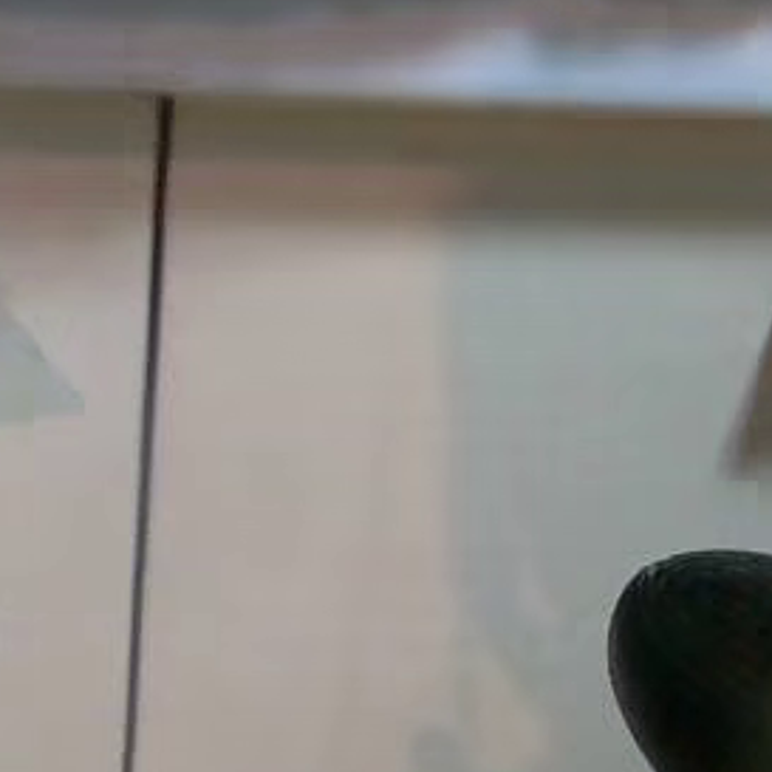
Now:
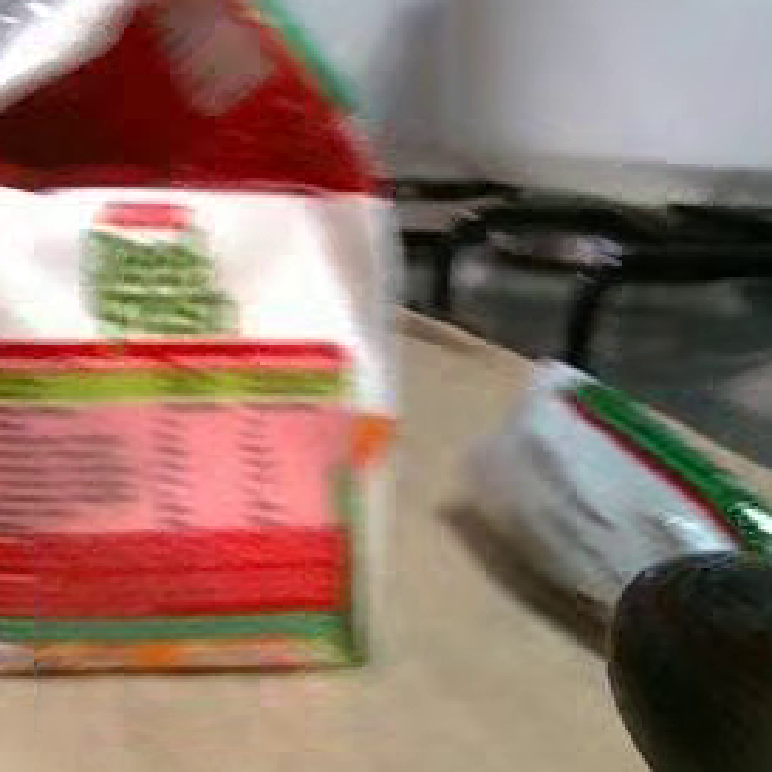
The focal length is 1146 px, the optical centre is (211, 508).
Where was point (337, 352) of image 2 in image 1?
out of view
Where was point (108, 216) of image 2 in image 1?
out of view
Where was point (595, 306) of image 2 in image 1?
out of view
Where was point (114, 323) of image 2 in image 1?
out of view
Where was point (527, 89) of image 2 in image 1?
out of view
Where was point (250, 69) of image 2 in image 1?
out of view
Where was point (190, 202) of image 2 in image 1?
out of view
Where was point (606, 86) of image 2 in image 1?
out of view
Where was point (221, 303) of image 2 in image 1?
out of view
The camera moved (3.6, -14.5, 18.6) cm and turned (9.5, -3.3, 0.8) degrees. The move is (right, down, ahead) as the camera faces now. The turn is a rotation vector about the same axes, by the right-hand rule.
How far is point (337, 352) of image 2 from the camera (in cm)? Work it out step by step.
In image 1: out of view, so can't triangulate
Depth ≈ 15.3 cm
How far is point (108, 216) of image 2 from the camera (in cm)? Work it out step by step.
In image 1: out of view, so can't triangulate
Depth ≈ 14.4 cm
